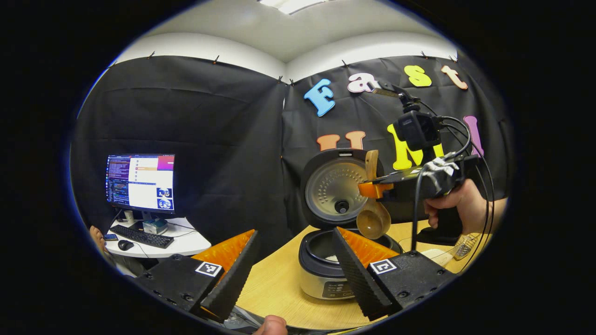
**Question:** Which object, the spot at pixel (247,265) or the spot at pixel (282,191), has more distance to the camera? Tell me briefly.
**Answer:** It's the spot at pixel (282,191).

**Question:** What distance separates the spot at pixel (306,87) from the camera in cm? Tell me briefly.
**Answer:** 103.8 cm, roughly.

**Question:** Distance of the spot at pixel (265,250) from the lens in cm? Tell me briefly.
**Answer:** 88.9 cm or so.

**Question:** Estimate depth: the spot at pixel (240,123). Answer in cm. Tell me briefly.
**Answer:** About 85.8 cm from the camera.

